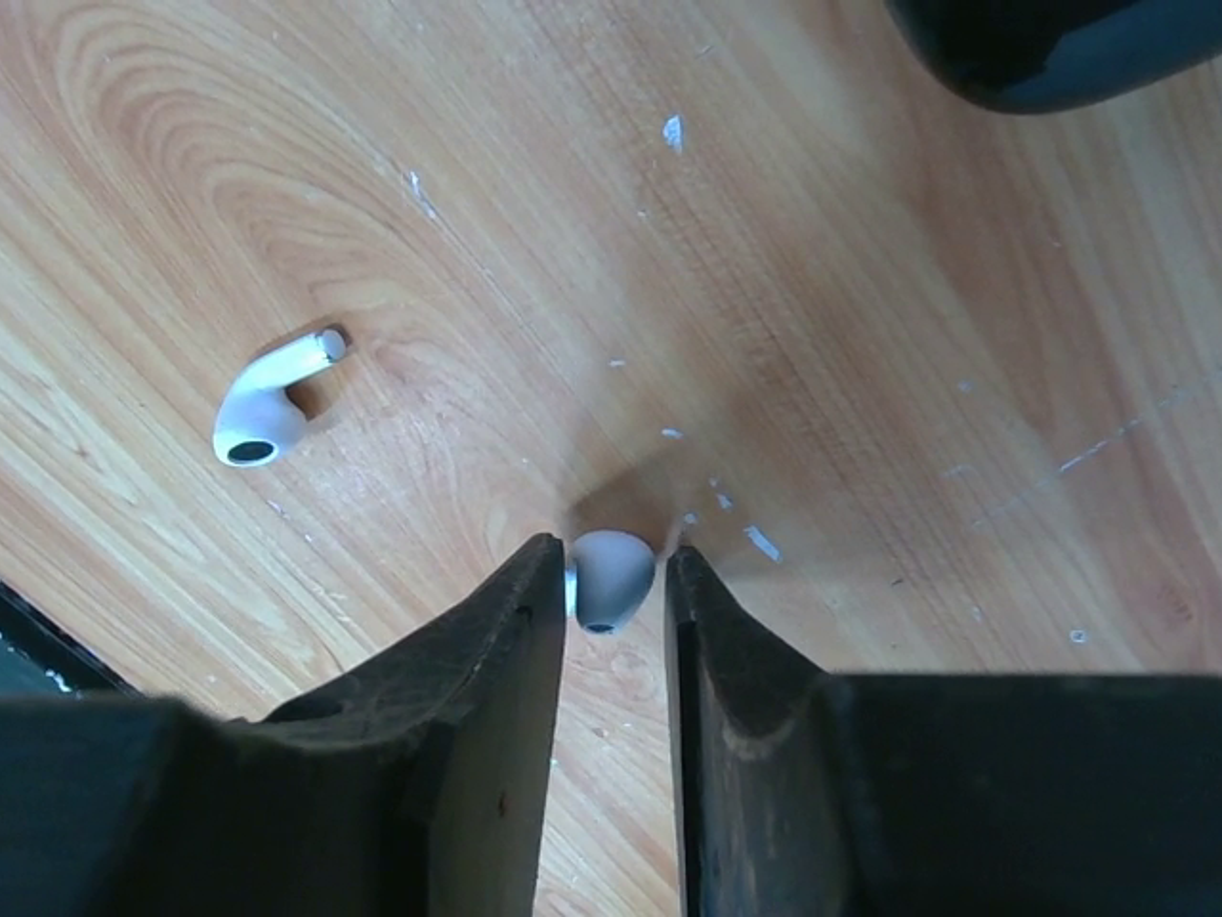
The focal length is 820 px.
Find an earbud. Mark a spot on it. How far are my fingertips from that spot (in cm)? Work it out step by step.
Where the fingertips would meet: at (612, 553), depth ≈ 14.9 cm
Earbud: at (262, 421), depth ≈ 14.2 cm
Forward = object depth − fingertip depth = 14.2 − 14.9 = -0.7 cm
Right of the fingertips ≈ -6.0 cm
Down from the fingertips ≈ -2.4 cm
Straight-line distance = √(forward² + right² + down²) = √((-0.7)² + (-6.0)² + (-2.4)²) = 6.5 cm
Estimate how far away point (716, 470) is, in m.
0.136
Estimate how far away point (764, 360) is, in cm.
12.1
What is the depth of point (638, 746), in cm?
19.2
